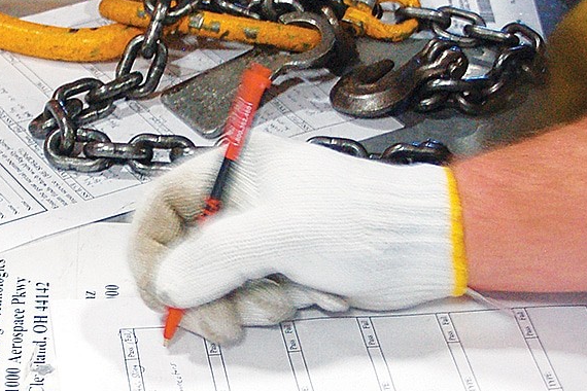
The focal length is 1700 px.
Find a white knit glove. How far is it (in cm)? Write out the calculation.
Pixel: (297, 238)
Edge pixels: (131, 248), (459, 225)
Apparent size = sqrt((459 - 131)^2 + (248 - 225)^2) = 329 px
Actual size ≈ 15.6 cm
Distance = focal length * actual size / apparent size = 1700 * 15.6 / 329 = 80.6 cm
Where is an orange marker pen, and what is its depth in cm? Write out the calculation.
Pixel: (229, 157)
Edge pixels: (167, 343), (257, 64)
Apparent size = sqrt((257 - 167)^2 + (343 - 64)^2) = 293 px
Actual size ≈ 13.9 cm
Distance = focal length * actual size / apparent size = 1700 * 13.9 / 293 = 80.6 cm
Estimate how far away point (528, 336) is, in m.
0.820
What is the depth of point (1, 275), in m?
0.835
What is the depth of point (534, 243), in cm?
80.5
